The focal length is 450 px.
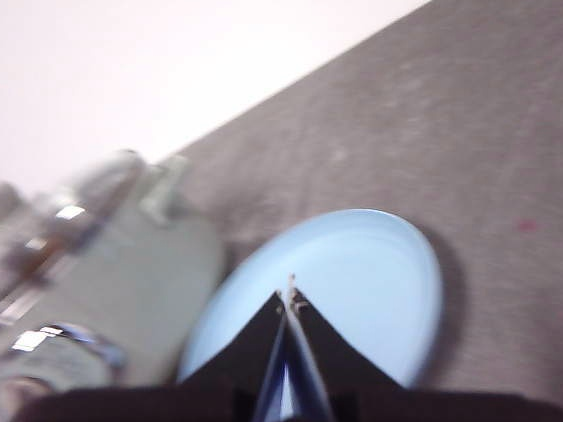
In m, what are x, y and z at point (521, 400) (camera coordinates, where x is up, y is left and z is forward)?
(-0.024, -0.031, 0.057)

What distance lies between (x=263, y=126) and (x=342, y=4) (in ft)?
0.741

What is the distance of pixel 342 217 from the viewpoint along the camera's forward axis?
0.358 meters

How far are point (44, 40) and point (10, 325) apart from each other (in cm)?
75.3

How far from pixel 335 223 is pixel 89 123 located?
79.6 centimetres

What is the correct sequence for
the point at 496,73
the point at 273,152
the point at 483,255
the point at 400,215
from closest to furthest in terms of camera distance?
1. the point at 483,255
2. the point at 400,215
3. the point at 496,73
4. the point at 273,152

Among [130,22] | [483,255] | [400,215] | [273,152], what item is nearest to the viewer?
[483,255]

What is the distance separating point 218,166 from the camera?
716mm

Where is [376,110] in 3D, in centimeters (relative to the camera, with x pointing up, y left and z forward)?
(11.5, -10.9, 51.7)

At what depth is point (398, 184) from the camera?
1.263ft

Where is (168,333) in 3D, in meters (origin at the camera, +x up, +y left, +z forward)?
(-0.095, 0.087, 0.349)

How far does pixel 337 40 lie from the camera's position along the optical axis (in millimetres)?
747

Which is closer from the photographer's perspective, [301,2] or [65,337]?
[65,337]

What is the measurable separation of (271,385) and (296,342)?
0.011 metres

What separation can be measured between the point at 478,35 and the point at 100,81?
0.713m

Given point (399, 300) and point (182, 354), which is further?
point (182, 354)

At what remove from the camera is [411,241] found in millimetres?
297

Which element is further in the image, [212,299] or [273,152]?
[273,152]

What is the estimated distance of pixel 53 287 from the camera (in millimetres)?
307

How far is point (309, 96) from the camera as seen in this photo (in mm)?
695

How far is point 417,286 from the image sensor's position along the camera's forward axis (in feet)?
0.922

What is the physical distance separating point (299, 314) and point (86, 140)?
3.351 feet

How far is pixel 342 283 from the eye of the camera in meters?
0.329
